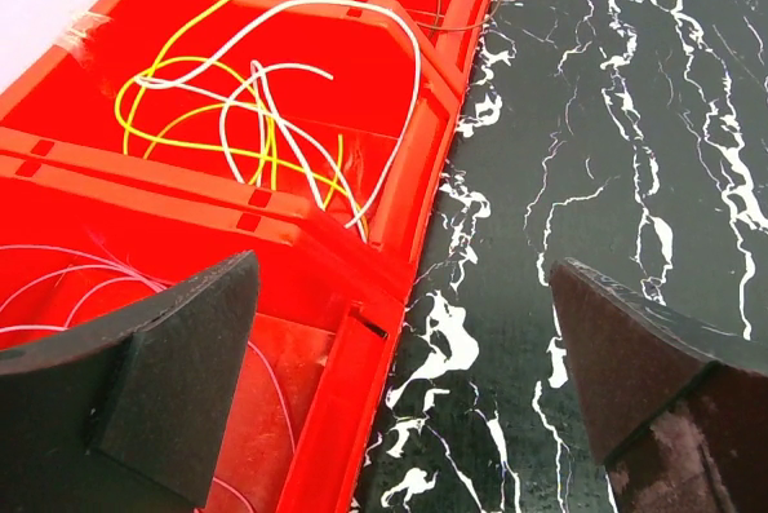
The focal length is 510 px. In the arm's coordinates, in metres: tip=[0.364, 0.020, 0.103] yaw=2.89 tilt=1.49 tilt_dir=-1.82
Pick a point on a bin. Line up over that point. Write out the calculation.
Bin: at (426, 164)
Where the gripper would land: (405, 372)
Gap right in the image ≈ 0.008 m
Gap up in the image ≈ 0.087 m
Image right, in the arm's axes = (cos(yaw), sin(yaw)) = (cos(2.89), sin(2.89)) = (-0.969, 0.249)
Image up, in the arm's axes = (-sin(yaw), cos(yaw)) = (-0.249, -0.969)
Move = gap right · image right + gap up · image up = 0.008 · (-0.969, 0.249) + 0.087 · (-0.249, -0.969) = (-0.029, -0.082) m
Goal = tip + move = (0.364, 0.020) + (-0.029, -0.082) = (0.335, -0.062) m
Length of the move = √((-0.029)² + (-0.082)²) = 0.087 m
Lined up before moving (within 0.02 m)? 0.087 ≥ 0.02, so no
